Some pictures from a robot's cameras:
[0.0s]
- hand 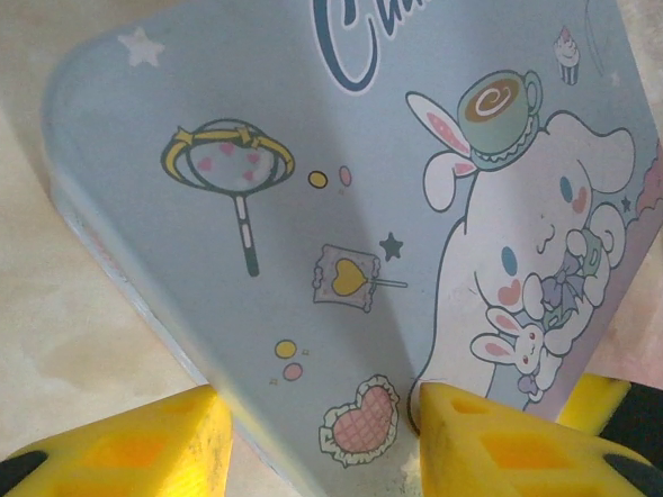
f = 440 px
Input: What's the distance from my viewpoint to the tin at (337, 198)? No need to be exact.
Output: Depth: 0.08 m.
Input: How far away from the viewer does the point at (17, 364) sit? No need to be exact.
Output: Close to 0.11 m.
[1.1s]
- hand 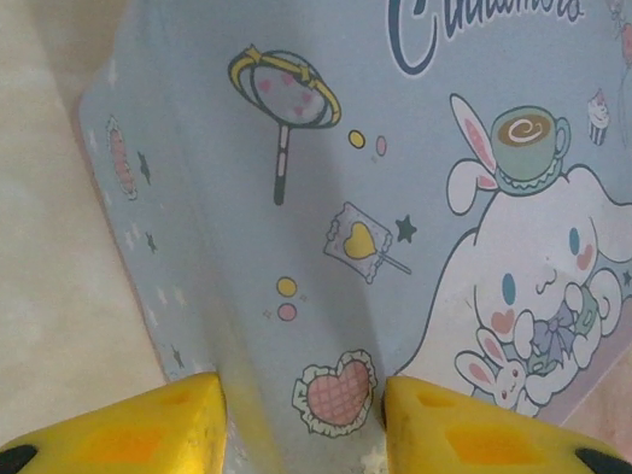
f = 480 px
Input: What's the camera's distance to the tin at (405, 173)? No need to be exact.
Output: Roughly 0.10 m.
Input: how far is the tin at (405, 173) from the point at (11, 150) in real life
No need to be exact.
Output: Somewhere around 0.10 m.
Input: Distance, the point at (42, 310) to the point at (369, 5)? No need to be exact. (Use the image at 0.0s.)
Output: Looks like 0.11 m.
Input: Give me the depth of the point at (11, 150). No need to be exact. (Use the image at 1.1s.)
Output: That's 0.12 m.
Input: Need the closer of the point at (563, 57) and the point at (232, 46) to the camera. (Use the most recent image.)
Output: The point at (232, 46), by the look of it.
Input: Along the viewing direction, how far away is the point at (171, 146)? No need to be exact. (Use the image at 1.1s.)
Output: It's 0.08 m away.
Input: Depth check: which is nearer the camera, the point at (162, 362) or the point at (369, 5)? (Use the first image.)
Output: The point at (369, 5).
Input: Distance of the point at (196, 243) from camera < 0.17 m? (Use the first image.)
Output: Yes
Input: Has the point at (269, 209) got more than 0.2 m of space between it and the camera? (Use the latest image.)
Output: No
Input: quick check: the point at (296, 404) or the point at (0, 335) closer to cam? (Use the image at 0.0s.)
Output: Closer: the point at (296, 404)
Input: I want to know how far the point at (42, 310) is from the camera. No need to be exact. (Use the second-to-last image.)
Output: That's 0.12 m.
